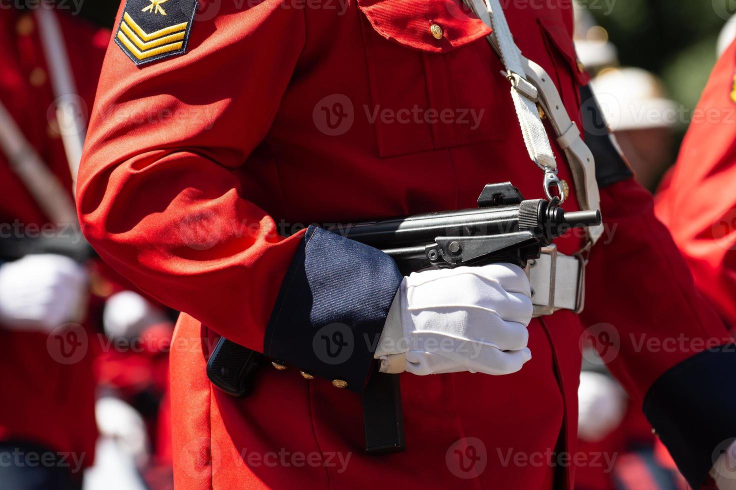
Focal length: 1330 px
> How far back from the lens is the navy blue cuff at (332,307)? Report lengths in centimetres.
107.8 centimeters
> Give me the depth of the spot at pixel (255,263). Report lengths in centimetres.
107.2 centimeters
> Now find how far the white glove at (459,322) is from the navy blue cuff at (332,307). Report lengths in centimetres.
10.3 centimeters
> depth from camera for the white glove at (459,322)
Report lengths in centimetres.
106.8 centimeters
> Distance between the spot at pixel (125,177) and the belt buckle at (552,282) please
Report lengths in centimetres.
39.8 centimeters
> Where along the depth axis is the spot at pixel (125,177), counting from the camera? Report lengths in centimetres.
106.6 centimeters
